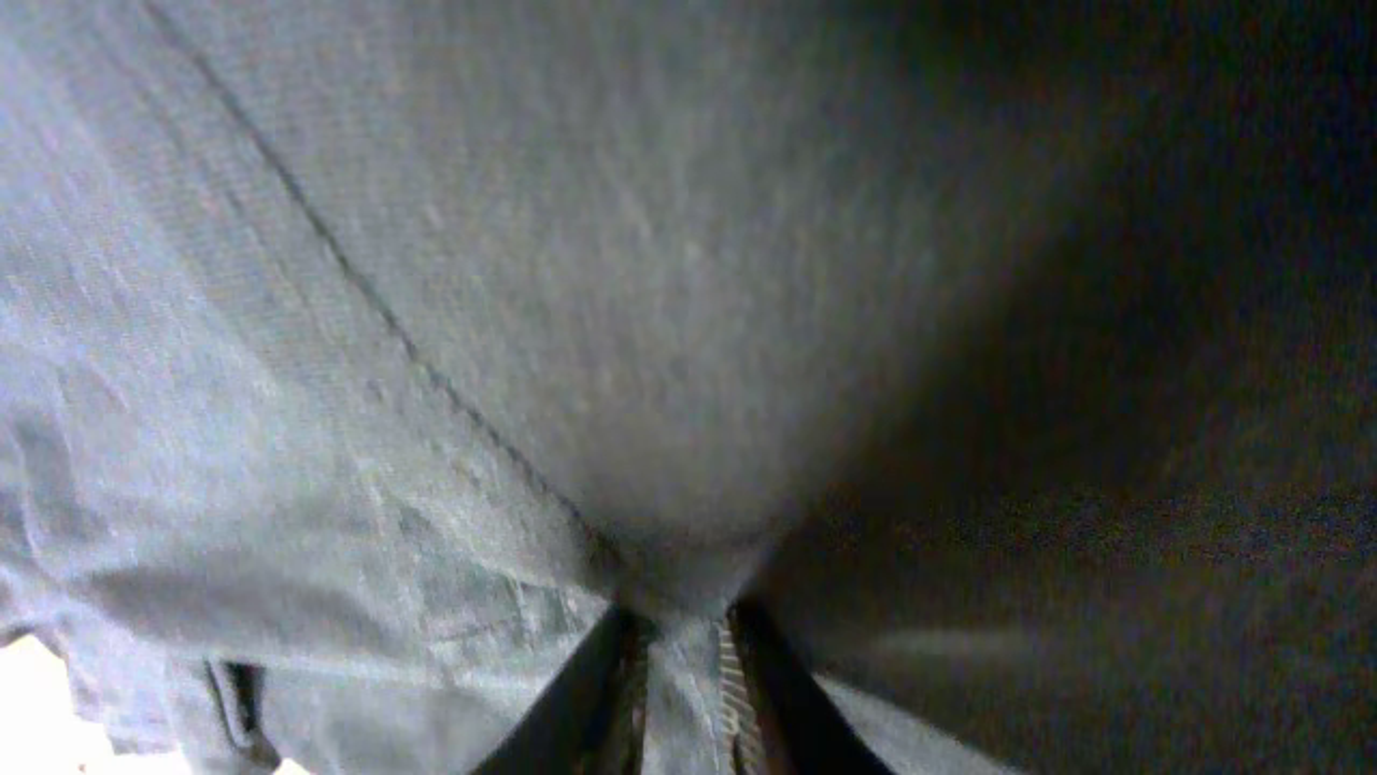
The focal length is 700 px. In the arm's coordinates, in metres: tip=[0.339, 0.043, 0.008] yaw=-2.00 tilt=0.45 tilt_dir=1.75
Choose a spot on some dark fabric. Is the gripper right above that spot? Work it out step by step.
Dark fabric: at (547, 311)
Going straight down, the gripper lands at: (714, 566)
Error right in the picture ~ -0.026 m
Error up in the picture ~ 0.037 m
Picture right, in the arm's axes = (cos(yaw), sin(yaw)) = (cos(-2.00), sin(-2.00)) = (-0.416, -0.909)
Picture up, in the arm's axes = (-sin(yaw), cos(yaw)) = (0.909, -0.416)
Move = error right * picture right + error up * picture up = -0.026 * (-0.416, -0.909) + 0.037 * (0.909, -0.416) = (0.044, 0.008) m
Goal = tip + move = (0.339, 0.043) + (0.044, 0.008) = (0.383, 0.051) m
Length of the move = sqrt(0.044**2 + 0.008**2) = 0.045 m
Lined up (within 0.02 m)? 0.045 >= 0.02, so no
